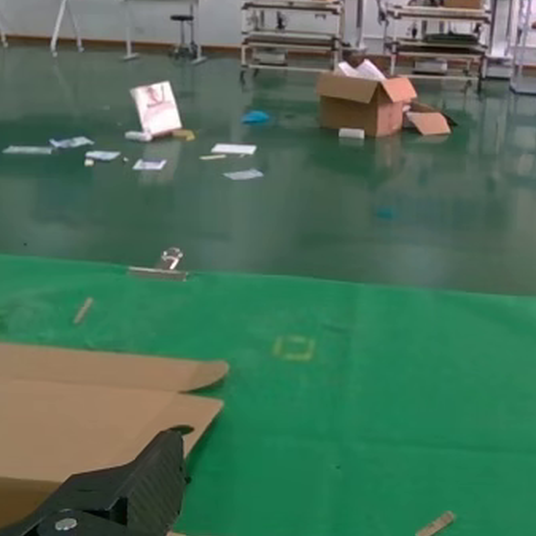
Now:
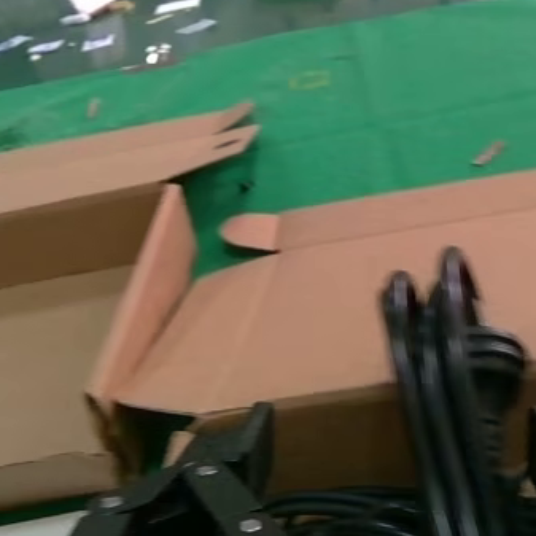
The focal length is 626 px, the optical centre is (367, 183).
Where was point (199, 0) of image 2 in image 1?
[255, 149]
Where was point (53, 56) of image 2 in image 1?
[105, 166]
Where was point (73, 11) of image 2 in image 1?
[139, 129]
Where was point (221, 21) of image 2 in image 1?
[268, 175]
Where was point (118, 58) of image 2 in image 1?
[162, 185]
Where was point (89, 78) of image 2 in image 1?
[96, 268]
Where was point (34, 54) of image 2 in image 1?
[88, 159]
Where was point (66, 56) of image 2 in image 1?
[116, 169]
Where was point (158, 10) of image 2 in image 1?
[215, 148]
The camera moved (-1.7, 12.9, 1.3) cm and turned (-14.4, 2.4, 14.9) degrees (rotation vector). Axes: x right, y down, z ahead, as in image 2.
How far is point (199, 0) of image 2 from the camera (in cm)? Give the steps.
Match in image 1: (255, 149)
Lens distortion: small
Without the rotation = (255, 149) rotated by (14.4, -2.4, -14.9) degrees = (196, 22)
Parallax in y = 22 - 0 = 22 px
Pixels from centre = 22 - 183 = -161 px
Depth = (focal length * move down - pixels from centre * move ahead) / parallax = (626 * 12.9 - (-161) * 1.3) / 22 = (8075.4 - (-209.3)) / 22 = 8284.7 / 22 = 376.6 cm
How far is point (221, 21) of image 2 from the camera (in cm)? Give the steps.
Match in image 1: (268, 175)
Lens distortion: small
Without the rotation = (268, 175) rotated by (14.4, -2.4, -14.9) degrees = (218, 46)
Parallax in y = 46 - 21 = 25 px
Pixels from centre = 46 - 183 = -137 px
Depth = (focal length * move down - pixels from centre * move ahead) / parallax = (626 * 12.9 - (-137) * 1.3) / 25 = (8075.4 - (-178.1)) / 25 = 8253.5 / 25 = 330.1 cm
